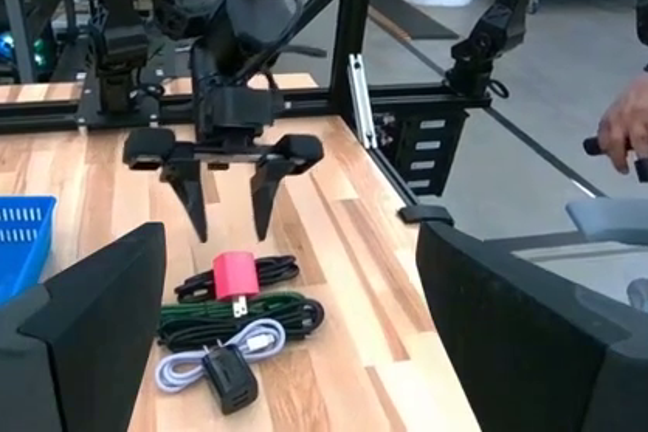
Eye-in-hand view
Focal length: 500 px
Query: Right or left: which way to slide the gripper toward the small black plug-in charger block?
Result: left
Query: How far does the TCP still need to travel forward to reach the level of the small black plug-in charger block in millimetres?
Result: 206
Query: What's the end-effector-frame vertical offset between the gripper's line and the small black plug-in charger block in millimetres? Positive means up.
Result: -236
